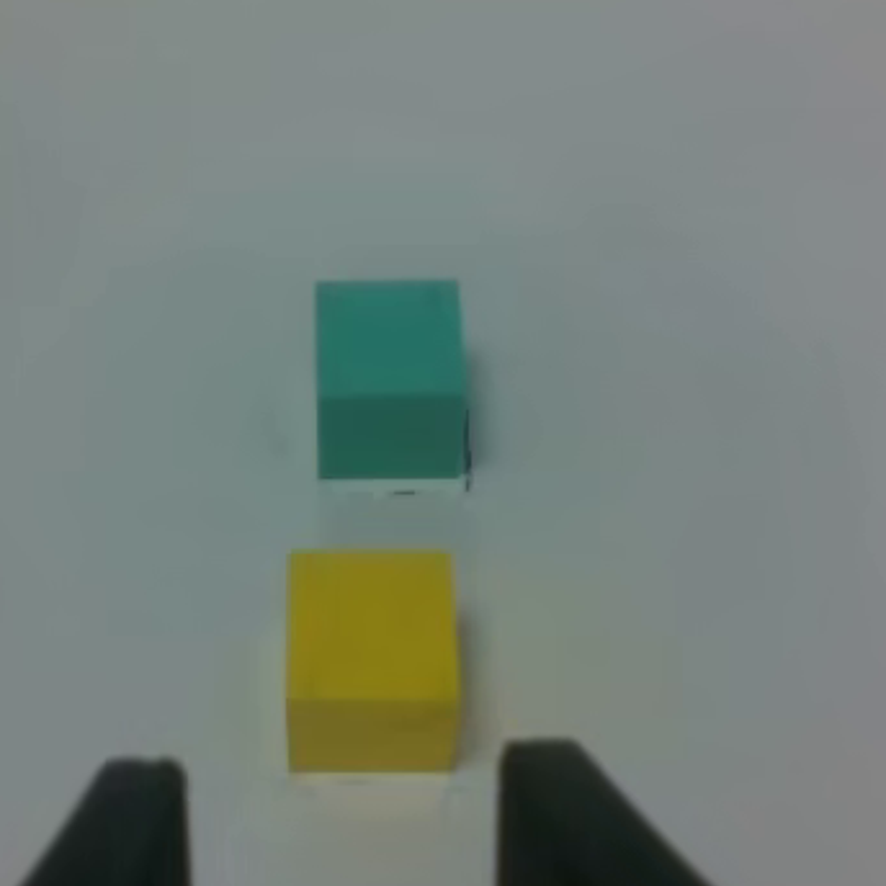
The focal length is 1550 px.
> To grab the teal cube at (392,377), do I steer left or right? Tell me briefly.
The teal cube at (392,377) lies to the gripper's right.
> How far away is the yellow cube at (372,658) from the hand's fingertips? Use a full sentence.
Right now, the yellow cube at (372,658) is 0.245 metres from the gripper tips.
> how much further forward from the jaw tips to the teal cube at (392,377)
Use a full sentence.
The fingertips would come level with the teal cube at (392,377) after a forward move of 0.292 metres.
